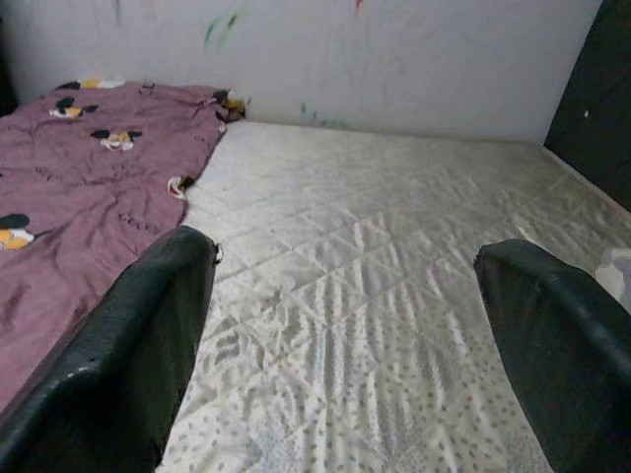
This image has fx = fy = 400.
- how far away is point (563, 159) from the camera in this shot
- 124.4 cm
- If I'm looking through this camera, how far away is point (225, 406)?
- 48.3 cm
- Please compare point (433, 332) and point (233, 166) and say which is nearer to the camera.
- Point (433, 332)
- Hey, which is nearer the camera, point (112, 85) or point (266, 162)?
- Point (266, 162)
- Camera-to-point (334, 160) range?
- 112.6 cm
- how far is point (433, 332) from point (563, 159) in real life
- 94.5 cm
